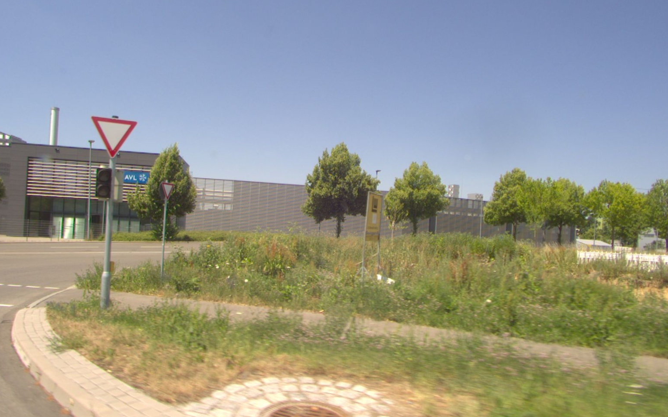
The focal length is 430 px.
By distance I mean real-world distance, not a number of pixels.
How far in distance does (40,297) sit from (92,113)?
5.04 metres

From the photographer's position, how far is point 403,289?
11.1 metres

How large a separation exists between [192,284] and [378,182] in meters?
36.0

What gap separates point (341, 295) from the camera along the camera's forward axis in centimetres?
1136

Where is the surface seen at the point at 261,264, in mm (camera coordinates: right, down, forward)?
(-2432, 1809, 14035)

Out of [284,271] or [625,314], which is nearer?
[625,314]

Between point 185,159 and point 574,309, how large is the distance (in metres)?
35.2

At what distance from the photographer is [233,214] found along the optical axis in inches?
2331

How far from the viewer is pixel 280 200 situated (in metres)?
60.6

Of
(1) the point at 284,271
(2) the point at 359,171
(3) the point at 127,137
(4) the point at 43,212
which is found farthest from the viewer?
(4) the point at 43,212

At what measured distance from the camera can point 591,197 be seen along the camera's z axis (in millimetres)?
58584

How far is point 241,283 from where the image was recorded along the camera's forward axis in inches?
481

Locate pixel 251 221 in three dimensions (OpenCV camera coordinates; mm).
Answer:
(-11674, 1743, 59669)

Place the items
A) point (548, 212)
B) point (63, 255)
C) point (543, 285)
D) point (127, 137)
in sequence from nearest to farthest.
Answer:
point (127, 137) < point (543, 285) < point (63, 255) < point (548, 212)

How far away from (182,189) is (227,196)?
21.9 meters

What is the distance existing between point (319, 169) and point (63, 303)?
38526 millimetres

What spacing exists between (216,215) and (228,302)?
49343 millimetres

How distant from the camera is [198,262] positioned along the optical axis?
46.5 ft

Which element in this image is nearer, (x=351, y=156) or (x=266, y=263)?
(x=266, y=263)

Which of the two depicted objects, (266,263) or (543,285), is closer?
(543,285)

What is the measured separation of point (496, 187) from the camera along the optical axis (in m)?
58.5

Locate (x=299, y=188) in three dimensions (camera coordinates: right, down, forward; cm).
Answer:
(-505, -269, 6122)

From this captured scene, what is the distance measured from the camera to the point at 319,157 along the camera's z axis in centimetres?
4476
